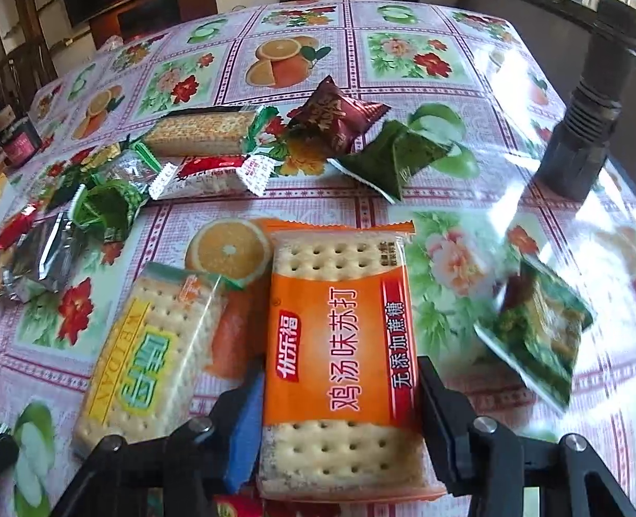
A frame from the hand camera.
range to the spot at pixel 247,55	28.3 cm
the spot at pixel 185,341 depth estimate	11.6 cm
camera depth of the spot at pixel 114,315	14.6 cm
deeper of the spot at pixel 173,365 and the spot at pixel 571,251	the spot at pixel 571,251
